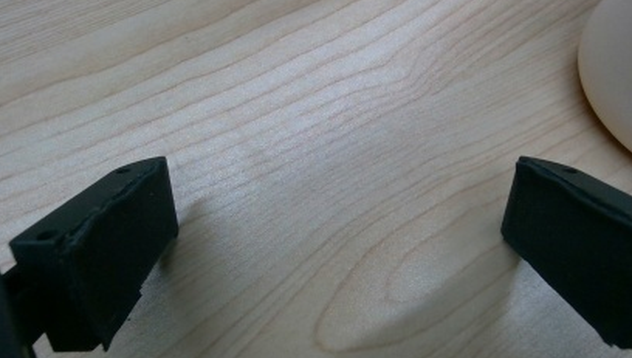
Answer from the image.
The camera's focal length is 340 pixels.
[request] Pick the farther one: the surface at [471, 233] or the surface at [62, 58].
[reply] surface at [62, 58]
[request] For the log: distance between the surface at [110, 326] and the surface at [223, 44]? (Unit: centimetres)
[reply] 9.6
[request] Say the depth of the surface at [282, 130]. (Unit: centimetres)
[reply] 10.7
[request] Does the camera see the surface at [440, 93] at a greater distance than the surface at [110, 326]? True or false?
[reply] true
